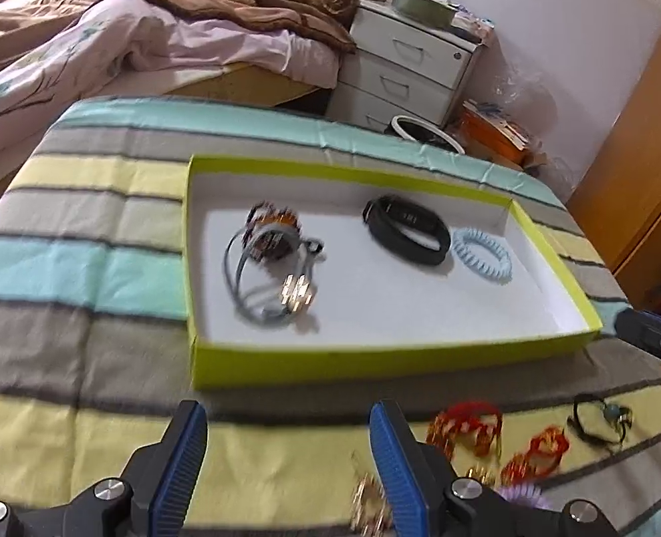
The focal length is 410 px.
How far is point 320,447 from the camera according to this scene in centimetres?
16.9

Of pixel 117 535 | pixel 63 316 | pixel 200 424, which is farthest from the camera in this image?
pixel 63 316

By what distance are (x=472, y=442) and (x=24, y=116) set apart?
0.632 meters

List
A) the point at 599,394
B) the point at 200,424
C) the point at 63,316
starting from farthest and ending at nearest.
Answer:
the point at 599,394 → the point at 63,316 → the point at 200,424

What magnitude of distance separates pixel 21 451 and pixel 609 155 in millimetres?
1709

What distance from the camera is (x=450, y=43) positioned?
1.078 meters

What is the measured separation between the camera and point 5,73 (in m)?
0.418

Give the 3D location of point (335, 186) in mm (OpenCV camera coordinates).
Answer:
(4, -59, 294)

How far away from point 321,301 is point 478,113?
1427mm

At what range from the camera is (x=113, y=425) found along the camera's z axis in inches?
5.63

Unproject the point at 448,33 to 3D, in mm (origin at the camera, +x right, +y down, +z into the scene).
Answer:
(380, -737, 1099)

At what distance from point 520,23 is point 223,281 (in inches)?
65.62

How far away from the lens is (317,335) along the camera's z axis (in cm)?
21.2

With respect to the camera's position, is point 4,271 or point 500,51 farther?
point 500,51

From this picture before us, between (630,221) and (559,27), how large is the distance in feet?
2.922

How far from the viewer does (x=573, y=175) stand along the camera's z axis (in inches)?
59.65

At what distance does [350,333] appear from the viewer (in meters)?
0.219

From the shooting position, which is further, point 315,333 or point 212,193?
point 212,193

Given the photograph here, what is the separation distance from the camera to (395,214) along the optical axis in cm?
30.7

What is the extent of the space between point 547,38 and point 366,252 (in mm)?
1590

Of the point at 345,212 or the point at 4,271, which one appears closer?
the point at 4,271

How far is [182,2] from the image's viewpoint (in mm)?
795

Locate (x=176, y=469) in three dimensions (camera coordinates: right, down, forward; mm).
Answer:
(-34, 45, 80)
